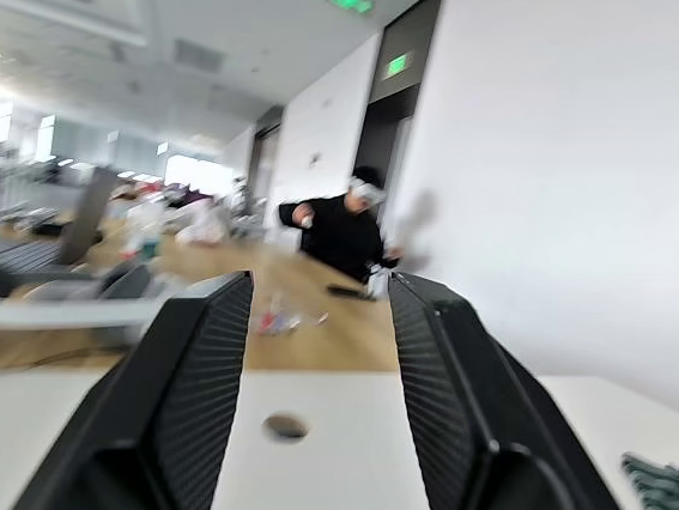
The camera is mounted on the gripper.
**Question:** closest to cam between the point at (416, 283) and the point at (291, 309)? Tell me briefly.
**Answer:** Should be the point at (416, 283).

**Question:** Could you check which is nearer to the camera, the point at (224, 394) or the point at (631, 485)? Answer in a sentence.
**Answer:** It's the point at (224, 394).

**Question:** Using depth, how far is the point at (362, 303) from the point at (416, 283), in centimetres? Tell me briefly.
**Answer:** Roughly 90.8 centimetres.

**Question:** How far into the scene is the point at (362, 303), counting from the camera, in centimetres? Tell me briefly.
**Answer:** Around 98.2 centimetres.

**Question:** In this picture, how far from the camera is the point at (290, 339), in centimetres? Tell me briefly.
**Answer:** About 62.2 centimetres.

